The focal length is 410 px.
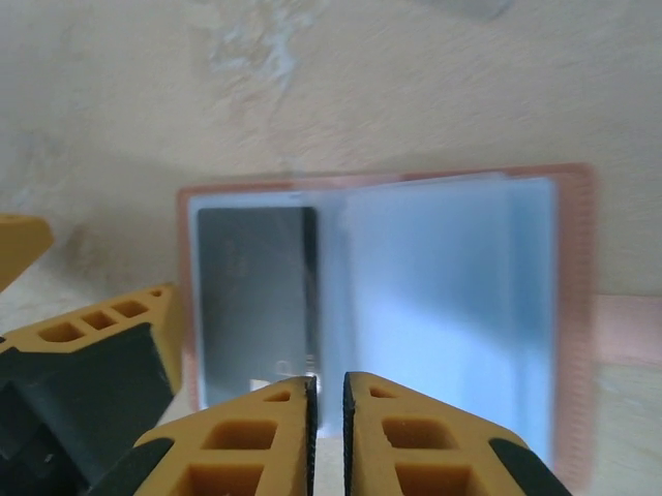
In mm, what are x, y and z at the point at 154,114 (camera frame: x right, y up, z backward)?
(-80, 61, -187)

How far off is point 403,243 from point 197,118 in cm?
10.6

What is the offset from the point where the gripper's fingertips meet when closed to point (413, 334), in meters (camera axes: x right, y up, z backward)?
(0.030, 0.001, -0.056)

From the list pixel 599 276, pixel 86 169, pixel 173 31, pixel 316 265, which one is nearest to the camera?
pixel 599 276

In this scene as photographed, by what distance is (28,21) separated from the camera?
8.39 inches

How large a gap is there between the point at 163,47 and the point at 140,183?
6.3 cm

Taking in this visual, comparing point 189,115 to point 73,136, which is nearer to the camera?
point 189,115

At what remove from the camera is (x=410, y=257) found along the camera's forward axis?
14.8 centimetres

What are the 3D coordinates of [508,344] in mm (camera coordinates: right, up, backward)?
(61, -34, -138)

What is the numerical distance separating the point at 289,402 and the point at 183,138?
0.143 m

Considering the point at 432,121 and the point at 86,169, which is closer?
the point at 432,121

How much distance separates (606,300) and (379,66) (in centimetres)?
10.9

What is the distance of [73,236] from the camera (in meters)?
0.215

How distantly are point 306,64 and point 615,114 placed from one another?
0.348 feet

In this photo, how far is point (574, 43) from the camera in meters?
0.124

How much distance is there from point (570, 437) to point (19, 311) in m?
0.284

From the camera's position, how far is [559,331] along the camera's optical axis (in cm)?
13.2

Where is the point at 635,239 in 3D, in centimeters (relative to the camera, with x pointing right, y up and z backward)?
(9.3, 0.2, -12.2)

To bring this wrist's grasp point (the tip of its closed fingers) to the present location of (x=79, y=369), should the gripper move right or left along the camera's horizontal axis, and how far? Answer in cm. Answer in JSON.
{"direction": "left", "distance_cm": 6.8}

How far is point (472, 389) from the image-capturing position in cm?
14.4

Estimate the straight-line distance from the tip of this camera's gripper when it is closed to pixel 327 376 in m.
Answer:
0.074

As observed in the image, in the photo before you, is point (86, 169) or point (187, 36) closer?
point (187, 36)

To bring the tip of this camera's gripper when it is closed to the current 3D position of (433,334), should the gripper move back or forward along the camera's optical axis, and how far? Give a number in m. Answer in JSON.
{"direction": "forward", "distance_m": 0.053}

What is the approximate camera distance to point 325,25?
6.02 inches

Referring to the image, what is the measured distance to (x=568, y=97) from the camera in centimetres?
12.6

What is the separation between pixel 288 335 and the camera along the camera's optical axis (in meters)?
0.161

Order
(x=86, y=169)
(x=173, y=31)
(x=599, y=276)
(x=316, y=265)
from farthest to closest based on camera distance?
(x=86, y=169) → (x=173, y=31) → (x=316, y=265) → (x=599, y=276)
